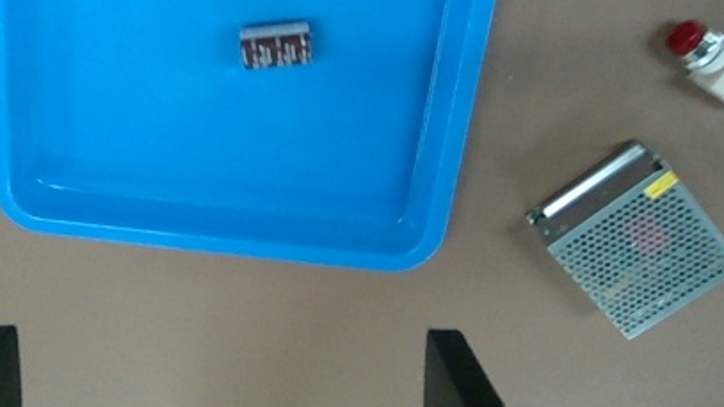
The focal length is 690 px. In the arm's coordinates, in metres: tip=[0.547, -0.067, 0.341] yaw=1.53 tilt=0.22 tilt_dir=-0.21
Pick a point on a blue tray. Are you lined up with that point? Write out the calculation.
Blue tray: pixel (136, 134)
Going straight down, the gripper lands at: (266, 61)
Gap right in the picture: about -0.099 m
Gap up in the picture: about -0.063 m
Picture right, in the arm's axes = (cos(yaw), sin(yaw)) = (cos(1.53), sin(1.53)) = (0.041, 0.999)
Picture up, in the arm's axes = (-sin(yaw), cos(yaw)) = (-0.999, 0.041)
Move = gap right * picture right + gap up * picture up = -0.099 * (0.041, 0.999) + (-0.063) * (-0.999, 0.041) = (0.059, -0.101) m
Target = tip + move = (0.547, -0.067) + (0.059, -0.101) = (0.606, -0.168) m
Length of the move = sqrt(0.059^2 + (-0.101)^2) = 0.117 m
Lined up (within 0.02 m)? 0.117 >= 0.02, so no
